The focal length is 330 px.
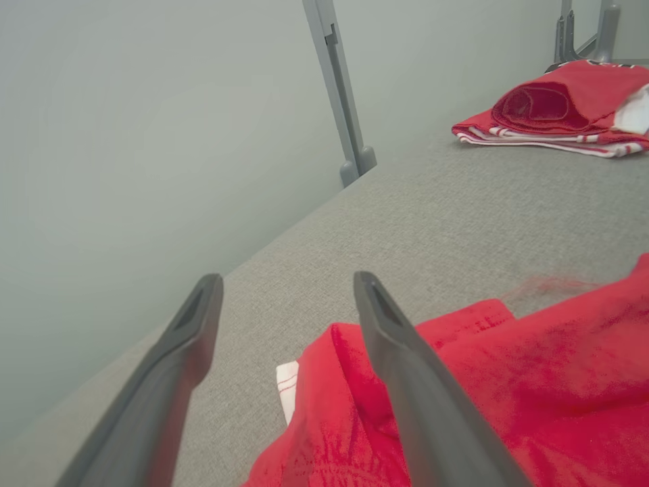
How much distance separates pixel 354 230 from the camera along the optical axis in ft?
1.133

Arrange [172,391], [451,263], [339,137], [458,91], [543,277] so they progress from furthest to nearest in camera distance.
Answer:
[458,91] > [339,137] > [451,263] > [543,277] > [172,391]

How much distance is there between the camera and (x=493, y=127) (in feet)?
1.304

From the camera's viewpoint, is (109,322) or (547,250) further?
(109,322)

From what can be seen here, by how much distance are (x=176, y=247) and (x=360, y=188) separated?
37.8 cm

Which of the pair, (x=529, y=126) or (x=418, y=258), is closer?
(x=418, y=258)

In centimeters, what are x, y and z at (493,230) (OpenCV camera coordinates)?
(13.7, -1.0, 28.3)

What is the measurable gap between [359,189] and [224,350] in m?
0.251

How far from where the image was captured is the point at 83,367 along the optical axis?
561 millimetres

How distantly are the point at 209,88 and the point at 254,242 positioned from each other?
305 millimetres

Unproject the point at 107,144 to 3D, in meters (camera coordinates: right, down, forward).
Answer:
(-0.332, -0.153, 0.485)

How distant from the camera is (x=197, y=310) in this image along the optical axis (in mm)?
83

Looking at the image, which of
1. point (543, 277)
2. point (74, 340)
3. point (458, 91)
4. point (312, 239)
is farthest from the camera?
point (458, 91)

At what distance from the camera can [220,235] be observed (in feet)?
2.144

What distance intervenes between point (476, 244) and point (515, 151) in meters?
0.160

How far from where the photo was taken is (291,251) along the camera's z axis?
1.169 ft

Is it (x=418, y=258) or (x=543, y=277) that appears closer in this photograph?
(x=543, y=277)

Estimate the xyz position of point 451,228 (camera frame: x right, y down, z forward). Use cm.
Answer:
(11.0, -1.3, 30.1)

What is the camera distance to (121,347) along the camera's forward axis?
0.593 meters

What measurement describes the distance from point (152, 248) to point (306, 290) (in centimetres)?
41.1

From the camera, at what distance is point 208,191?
2.003ft

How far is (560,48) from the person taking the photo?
3.974 feet
